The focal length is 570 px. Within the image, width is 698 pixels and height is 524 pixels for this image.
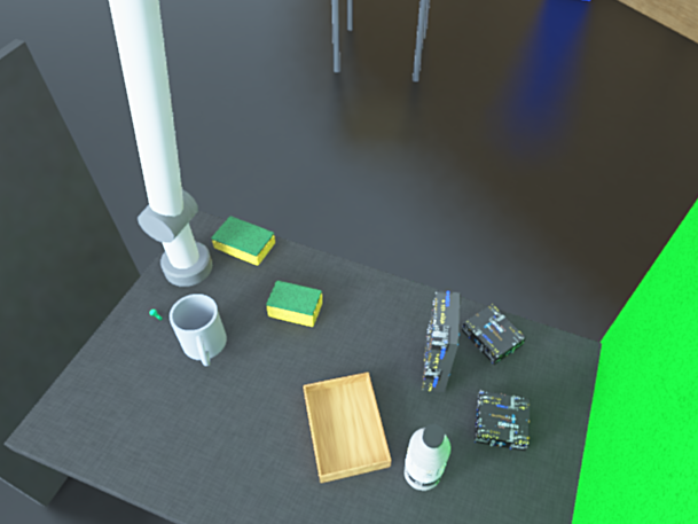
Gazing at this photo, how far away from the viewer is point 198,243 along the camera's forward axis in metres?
1.12

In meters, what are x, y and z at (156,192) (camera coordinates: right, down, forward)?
(-0.302, -0.110, 0.920)

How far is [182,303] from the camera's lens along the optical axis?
977 millimetres

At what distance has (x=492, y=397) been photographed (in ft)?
3.02

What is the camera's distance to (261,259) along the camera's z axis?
3.724ft

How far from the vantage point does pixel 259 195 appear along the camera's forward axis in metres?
2.24

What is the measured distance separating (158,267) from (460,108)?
1839mm

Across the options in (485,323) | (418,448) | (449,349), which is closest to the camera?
(418,448)

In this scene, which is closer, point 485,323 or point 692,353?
point 692,353

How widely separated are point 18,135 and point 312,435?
783 mm

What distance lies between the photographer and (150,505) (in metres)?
0.85

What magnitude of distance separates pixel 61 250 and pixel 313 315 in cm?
64.5

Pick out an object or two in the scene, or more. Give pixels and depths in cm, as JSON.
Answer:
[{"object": "box", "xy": [493, 334], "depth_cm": 99.5}, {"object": "bottle", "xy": [426, 456], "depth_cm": 77.0}]

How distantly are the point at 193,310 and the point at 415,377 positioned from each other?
0.40 metres

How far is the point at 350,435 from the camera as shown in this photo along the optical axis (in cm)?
91.0

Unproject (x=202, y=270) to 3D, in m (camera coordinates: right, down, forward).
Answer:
(-0.274, 0.016, 1.086)

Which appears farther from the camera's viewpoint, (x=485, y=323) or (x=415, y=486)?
(x=485, y=323)

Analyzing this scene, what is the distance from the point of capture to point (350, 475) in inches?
34.27
